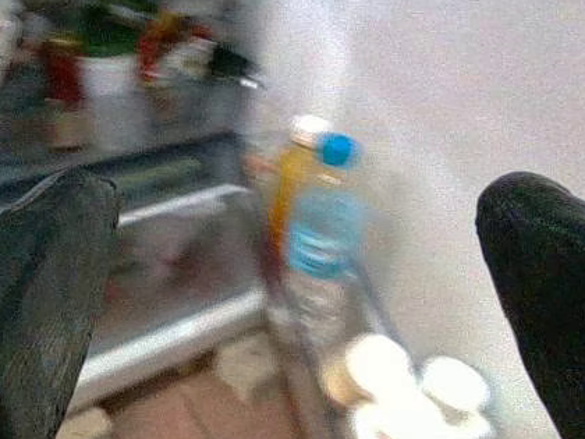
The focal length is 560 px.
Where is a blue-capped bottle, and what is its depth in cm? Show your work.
Position in the image: (326, 220)
Edges: (288, 235), (359, 245)
Size in the image = sqrt((359 - 288)^2 + (245 - 235)^2) = 72 px
True size: about 6.1 cm
Depth = focal length * true size / size in the image = 560 * 6.1 / 72 = 47.4 cm
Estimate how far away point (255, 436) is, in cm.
86.1
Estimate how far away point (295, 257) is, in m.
0.48
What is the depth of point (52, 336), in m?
0.07
